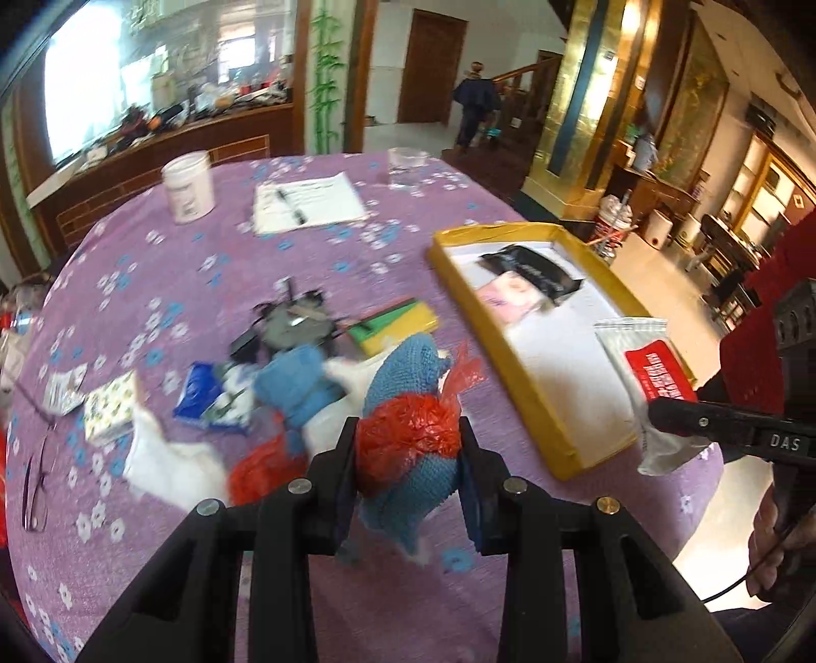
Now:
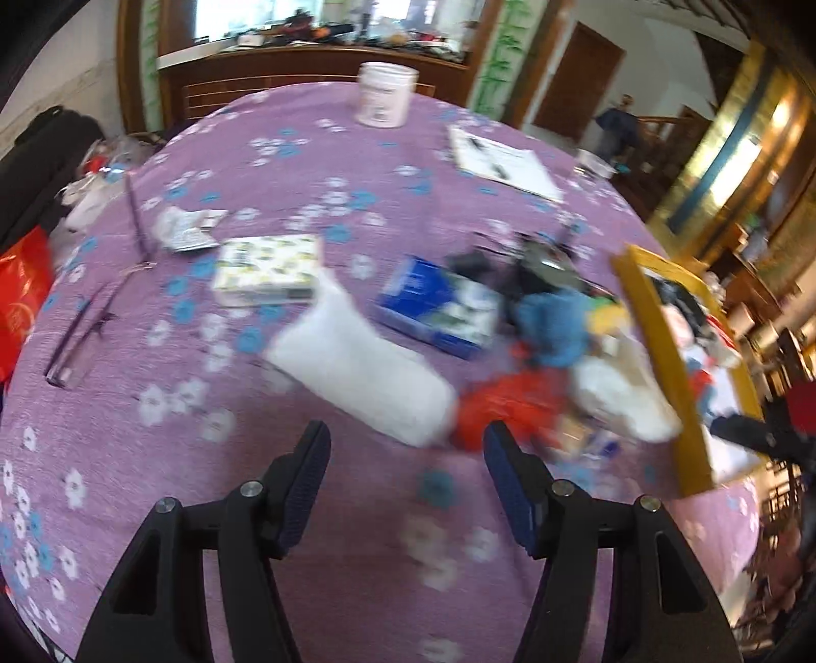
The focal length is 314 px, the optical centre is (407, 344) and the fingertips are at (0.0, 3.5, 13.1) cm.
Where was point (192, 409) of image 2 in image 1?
[102, 523]
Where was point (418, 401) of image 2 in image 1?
[198, 487]
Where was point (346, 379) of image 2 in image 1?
[161, 483]
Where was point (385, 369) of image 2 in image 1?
[174, 469]
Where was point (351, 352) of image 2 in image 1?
[158, 462]
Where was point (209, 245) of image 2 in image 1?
[80, 402]
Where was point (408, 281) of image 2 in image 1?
[187, 389]
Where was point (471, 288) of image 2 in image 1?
[234, 375]
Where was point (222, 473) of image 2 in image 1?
[126, 559]
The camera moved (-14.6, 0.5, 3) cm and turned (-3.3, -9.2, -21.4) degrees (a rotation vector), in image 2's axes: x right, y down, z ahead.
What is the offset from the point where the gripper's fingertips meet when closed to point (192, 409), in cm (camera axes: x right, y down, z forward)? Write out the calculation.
Same point in image 1: (102, 523)
Lens distortion: too large to triangulate
Depth by eye ≈ 15.4 cm
Right of the camera ≈ -12.9 cm
Down from the camera ≈ 4.0 cm
From the fingertips = (right, down, depth) - fingertips = (-12.9, 4.0, 15.4) - (0.0, 3.5, 13.1) = (-12.9, 0.5, 2.3) cm
Would closing now pinch that exact spot? no
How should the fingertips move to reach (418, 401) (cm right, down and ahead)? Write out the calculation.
Same point in image 1: (198, 487)
Lens distortion: too large to triangulate
Depth by eye ≈ 16.3 cm
Right of the camera = (x - centre x) · depth / focal length = (418 - 407) · 16.3 / 314 = 0.6 cm
Down from the camera = (y - centre y) · depth / focal length = (401 - 344) · 16.3 / 314 = 3.0 cm
From the fingertips = (right, down, depth) - fingertips = (0.6, 3.0, 16.3) - (0.0, 3.5, 13.1) = (0.6, -0.5, 3.2) cm
Would closing now pinch that exact spot? no
